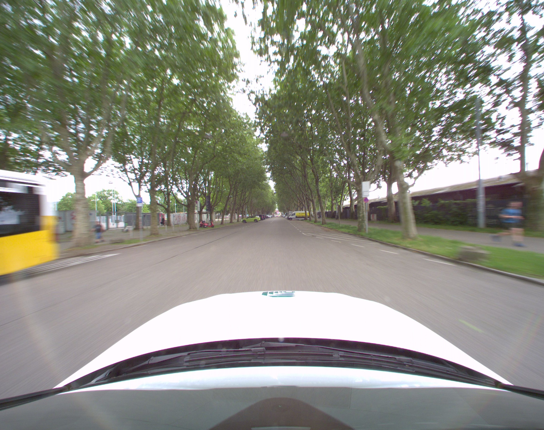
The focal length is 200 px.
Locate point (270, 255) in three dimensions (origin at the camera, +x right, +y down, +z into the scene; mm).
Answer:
(-218, 1560, 7717)

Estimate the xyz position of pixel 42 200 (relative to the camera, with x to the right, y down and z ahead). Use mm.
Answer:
(-7210, -414, 6297)

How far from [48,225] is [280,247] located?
814cm

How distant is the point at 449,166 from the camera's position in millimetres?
27259

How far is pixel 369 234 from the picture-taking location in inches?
594

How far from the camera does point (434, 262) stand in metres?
6.61

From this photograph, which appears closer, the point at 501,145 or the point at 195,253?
the point at 195,253

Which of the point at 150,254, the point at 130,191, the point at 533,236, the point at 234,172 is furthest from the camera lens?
the point at 234,172

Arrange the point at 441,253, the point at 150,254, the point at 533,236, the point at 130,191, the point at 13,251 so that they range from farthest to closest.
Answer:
the point at 130,191
the point at 533,236
the point at 150,254
the point at 441,253
the point at 13,251

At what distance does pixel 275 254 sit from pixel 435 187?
34950mm

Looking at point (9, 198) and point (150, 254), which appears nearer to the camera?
point (9, 198)

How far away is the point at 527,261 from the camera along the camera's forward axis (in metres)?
5.75

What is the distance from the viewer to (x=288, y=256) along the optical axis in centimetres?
752

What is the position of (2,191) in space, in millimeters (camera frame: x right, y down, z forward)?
(-7218, -584, 5368)

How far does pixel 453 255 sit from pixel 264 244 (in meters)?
7.78

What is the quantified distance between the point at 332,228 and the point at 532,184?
631 inches

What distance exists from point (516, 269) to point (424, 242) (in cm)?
431

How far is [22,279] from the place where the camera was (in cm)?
578

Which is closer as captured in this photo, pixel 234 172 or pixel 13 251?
pixel 13 251

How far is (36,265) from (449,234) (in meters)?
19.0

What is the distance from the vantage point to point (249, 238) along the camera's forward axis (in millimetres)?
13700

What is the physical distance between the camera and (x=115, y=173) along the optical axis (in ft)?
83.3

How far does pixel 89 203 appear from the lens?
1216 cm
